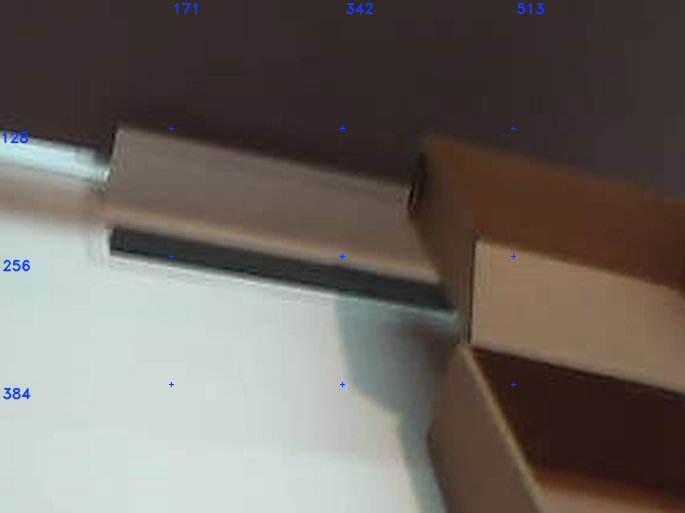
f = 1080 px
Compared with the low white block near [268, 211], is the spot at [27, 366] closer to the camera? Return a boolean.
true
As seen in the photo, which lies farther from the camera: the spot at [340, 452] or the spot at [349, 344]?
the spot at [349, 344]
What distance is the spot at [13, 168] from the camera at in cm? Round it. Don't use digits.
seventy-nine centimetres
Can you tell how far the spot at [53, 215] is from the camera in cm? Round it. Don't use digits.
seventy-two centimetres
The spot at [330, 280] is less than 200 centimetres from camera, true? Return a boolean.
true
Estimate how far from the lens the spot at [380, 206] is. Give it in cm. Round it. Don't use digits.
eighty-two centimetres
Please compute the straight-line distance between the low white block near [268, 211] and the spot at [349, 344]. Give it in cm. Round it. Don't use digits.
seventeen centimetres
